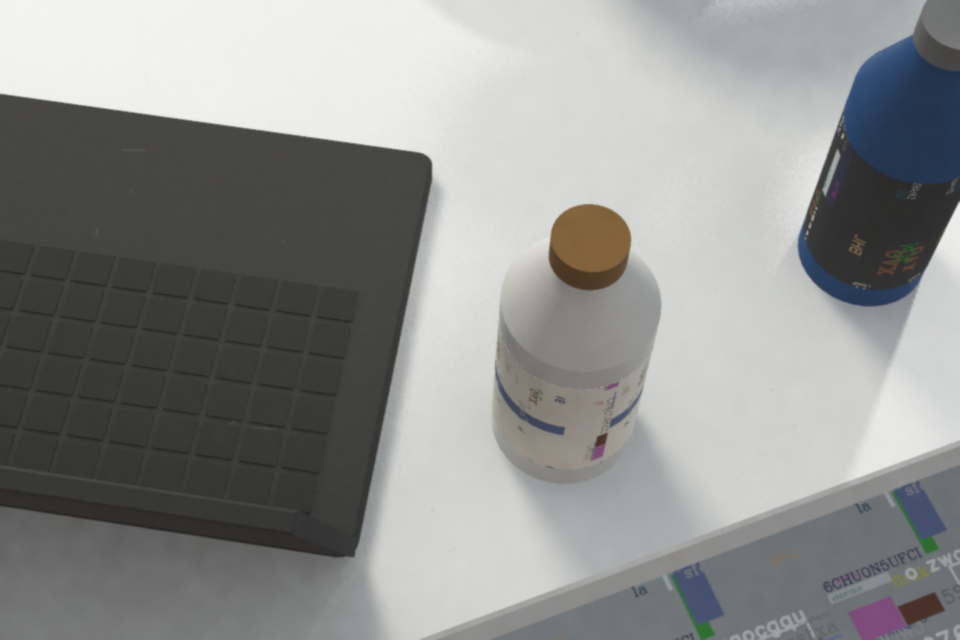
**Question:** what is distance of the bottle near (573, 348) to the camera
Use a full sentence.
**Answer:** The camera is separated from the bottle near (573, 348) by 633 millimeters.

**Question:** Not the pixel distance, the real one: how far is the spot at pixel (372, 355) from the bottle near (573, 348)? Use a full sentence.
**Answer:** The segment joining the spot at pixel (372, 355) and the bottle near (573, 348) has a length of 138 millimeters.

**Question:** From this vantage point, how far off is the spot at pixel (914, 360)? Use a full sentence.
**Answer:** The distance between the lens and the spot at pixel (914, 360) is 764 millimeters.

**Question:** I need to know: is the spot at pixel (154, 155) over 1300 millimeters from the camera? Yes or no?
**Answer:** No.

